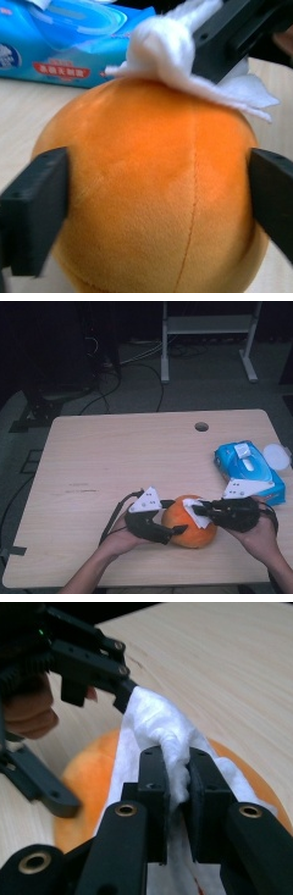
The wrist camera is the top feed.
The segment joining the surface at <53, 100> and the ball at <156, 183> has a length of 234 millimetres.
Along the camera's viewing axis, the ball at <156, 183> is 80 millimetres out.
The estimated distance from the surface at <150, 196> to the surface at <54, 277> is 118 millimetres.
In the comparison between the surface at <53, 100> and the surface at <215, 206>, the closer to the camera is the surface at <215, 206>.
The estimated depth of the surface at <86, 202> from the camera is 84 millimetres.
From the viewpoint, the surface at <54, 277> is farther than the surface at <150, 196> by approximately 80 millimetres.
